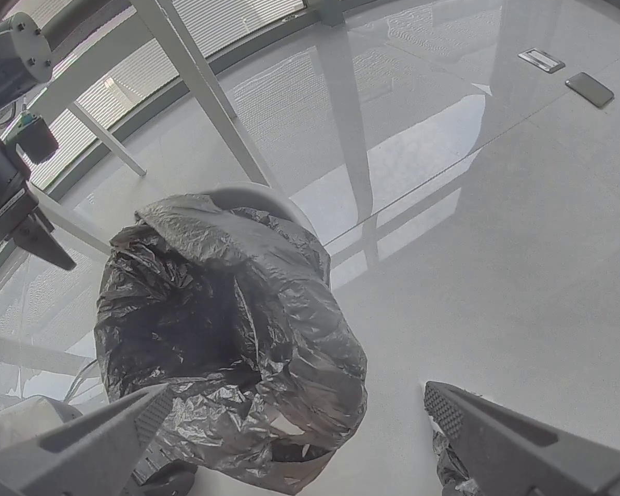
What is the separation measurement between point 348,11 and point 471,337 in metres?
1.256

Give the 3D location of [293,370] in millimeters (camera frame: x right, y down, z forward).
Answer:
(-9, 65, 134)

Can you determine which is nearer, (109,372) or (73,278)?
(109,372)

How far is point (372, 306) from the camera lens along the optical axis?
395 millimetres

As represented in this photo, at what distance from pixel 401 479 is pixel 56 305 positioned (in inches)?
38.15

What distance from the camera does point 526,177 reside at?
1.352 ft

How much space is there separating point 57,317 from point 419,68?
125.3 centimetres

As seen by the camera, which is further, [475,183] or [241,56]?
[241,56]

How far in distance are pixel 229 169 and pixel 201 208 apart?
0.465m

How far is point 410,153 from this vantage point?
1.649 feet

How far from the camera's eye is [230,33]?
0.869 meters

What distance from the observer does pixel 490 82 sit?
541 millimetres

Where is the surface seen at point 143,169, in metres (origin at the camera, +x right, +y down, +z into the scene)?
(-0.527, -0.255, 0.749)

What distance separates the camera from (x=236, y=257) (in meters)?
0.152

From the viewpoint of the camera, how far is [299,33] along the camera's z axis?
0.899 m

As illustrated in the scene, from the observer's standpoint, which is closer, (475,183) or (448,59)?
(475,183)

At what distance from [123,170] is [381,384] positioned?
990mm

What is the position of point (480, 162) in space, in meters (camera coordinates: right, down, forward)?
(0.324, -0.162, 0.451)

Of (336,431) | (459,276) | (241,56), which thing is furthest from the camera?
(241,56)

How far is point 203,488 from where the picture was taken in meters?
0.319

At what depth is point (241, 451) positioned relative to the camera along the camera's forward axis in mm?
133

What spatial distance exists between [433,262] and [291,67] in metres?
0.766

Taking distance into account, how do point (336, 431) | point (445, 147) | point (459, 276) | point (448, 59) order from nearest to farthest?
point (336, 431) < point (459, 276) < point (445, 147) < point (448, 59)
